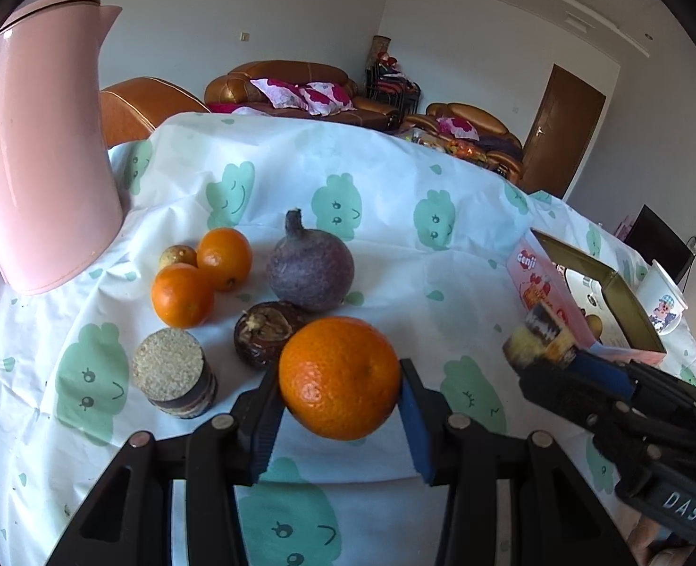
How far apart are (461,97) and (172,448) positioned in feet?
15.07

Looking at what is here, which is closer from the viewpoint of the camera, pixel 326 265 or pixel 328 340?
pixel 328 340

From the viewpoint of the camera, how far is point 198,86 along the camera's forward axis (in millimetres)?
1762

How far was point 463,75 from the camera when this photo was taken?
10.208 ft

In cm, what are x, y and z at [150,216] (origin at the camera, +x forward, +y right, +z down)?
(17.8, -14.9, -5.2)

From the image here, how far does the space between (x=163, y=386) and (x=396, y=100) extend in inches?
163.69

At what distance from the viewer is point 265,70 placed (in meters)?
1.99

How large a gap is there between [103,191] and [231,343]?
0.564 ft

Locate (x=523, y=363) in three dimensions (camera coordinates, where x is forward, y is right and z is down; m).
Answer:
(0.106, 0.077, 0.035)

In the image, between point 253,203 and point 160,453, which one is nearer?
point 160,453

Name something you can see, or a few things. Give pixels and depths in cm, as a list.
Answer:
- orange (340, 377): 8.8 cm
- counter (444, 264): 23.9 cm

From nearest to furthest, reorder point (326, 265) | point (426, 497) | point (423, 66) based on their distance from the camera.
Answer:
point (426, 497)
point (326, 265)
point (423, 66)

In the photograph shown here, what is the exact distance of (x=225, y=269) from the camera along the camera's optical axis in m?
0.16

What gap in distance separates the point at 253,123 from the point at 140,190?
125 mm

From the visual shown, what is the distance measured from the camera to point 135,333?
0.418 ft

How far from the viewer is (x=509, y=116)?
3158 mm

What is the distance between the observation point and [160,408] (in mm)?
96

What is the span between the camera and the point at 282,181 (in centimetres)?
23.3
